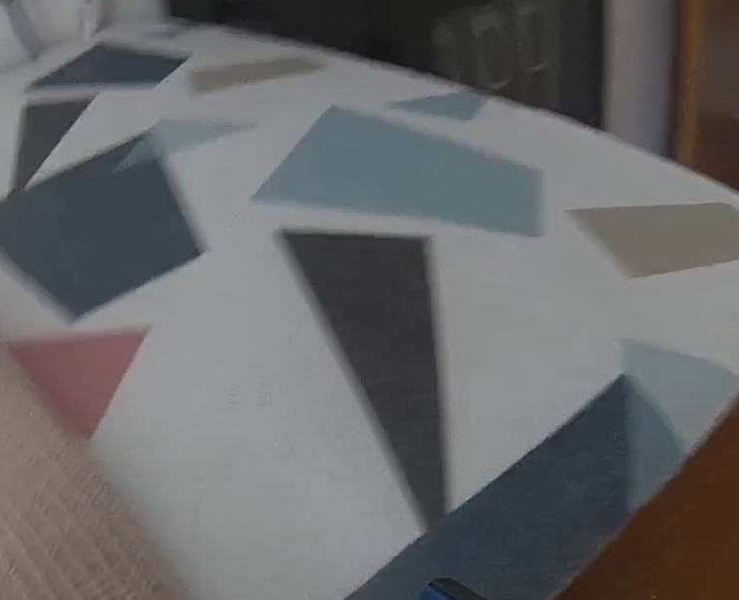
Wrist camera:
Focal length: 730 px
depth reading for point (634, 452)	179 millimetres
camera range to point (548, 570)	153 millimetres
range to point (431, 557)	158 millimetres
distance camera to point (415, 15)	443 millimetres
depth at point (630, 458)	178 millimetres
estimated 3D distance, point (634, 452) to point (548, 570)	44 millimetres
